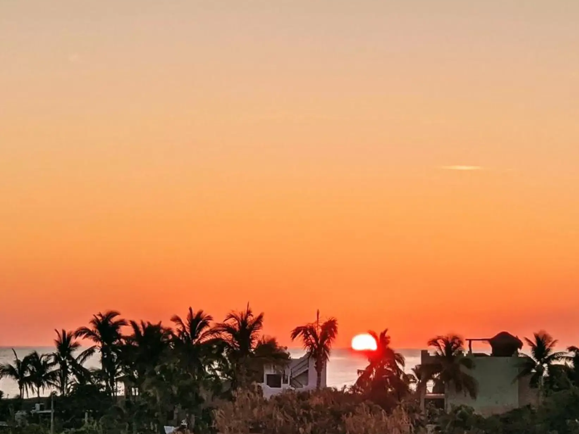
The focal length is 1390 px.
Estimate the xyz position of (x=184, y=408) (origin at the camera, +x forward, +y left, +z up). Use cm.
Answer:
(7686, 579, -1058)

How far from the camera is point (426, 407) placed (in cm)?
6516

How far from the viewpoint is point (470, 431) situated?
4932 cm

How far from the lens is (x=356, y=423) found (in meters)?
40.8

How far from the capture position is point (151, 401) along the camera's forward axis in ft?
256

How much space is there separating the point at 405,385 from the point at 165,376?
1440cm

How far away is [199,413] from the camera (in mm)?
75574

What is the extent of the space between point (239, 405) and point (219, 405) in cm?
1015

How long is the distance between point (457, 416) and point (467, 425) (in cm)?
288

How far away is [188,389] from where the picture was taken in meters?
77.6

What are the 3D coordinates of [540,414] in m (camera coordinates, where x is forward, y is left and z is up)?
(73.63, -13.36, -10.53)

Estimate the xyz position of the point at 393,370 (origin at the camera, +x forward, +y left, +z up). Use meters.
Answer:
(76.52, -5.72, -8.49)

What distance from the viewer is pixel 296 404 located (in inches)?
1652

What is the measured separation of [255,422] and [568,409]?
123 feet

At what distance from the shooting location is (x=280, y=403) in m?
42.2

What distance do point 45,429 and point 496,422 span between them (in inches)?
748

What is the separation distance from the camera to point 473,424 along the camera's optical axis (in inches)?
2060
